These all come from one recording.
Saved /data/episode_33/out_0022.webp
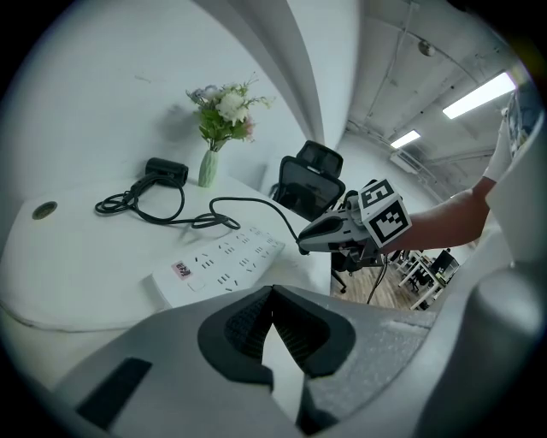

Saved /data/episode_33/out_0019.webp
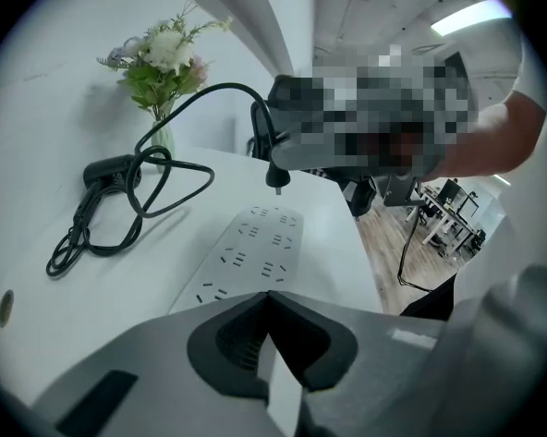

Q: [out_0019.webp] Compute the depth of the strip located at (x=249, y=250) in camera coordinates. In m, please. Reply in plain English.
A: I'd say 0.143 m.
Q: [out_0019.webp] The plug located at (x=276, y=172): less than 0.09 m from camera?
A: no
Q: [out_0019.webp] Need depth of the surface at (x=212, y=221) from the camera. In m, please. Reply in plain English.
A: It's roughly 0.206 m from the lens.
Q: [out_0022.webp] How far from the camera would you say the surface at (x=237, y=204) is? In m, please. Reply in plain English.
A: I'd say 0.411 m.
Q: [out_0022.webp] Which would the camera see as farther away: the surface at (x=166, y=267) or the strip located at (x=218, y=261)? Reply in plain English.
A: The strip located at (x=218, y=261) sits farther back.
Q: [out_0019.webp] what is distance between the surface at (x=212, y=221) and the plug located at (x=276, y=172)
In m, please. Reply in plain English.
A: Looks like 0.132 m.
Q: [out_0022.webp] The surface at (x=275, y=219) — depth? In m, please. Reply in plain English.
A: I'd say 0.428 m.
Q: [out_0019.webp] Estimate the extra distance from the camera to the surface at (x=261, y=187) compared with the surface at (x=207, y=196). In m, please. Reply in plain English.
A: About 0.073 m.
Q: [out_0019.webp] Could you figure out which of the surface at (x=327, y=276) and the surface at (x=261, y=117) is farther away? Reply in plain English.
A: I think the surface at (x=261, y=117).
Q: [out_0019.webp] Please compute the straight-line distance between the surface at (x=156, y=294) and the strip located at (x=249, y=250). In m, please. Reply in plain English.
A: They're about 0.111 m apart.
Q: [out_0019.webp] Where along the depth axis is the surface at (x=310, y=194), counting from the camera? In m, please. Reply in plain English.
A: Looks like 0.353 m.
